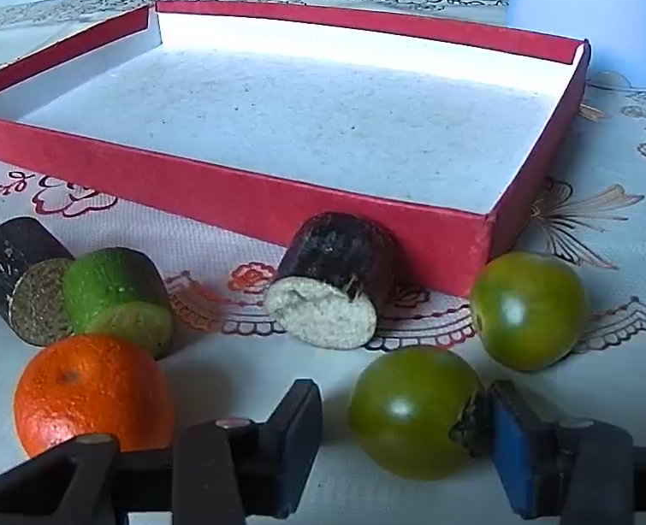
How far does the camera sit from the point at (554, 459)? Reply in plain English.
The range from the camera to the point at (554, 459) is 3.5 inches.
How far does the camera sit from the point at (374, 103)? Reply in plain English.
The range from the camera to the point at (374, 103) is 13.0 inches.
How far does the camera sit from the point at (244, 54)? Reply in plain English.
The range from the camera to the point at (244, 54) is 16.3 inches.
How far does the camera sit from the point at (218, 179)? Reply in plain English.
The range from the camera to the point at (218, 179) is 9.0 inches.
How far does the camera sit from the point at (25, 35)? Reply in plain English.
The range from the camera to the point at (25, 35) is 22.0 inches.
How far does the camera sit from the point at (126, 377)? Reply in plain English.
The range from the camera to the point at (126, 377) is 6.0 inches.
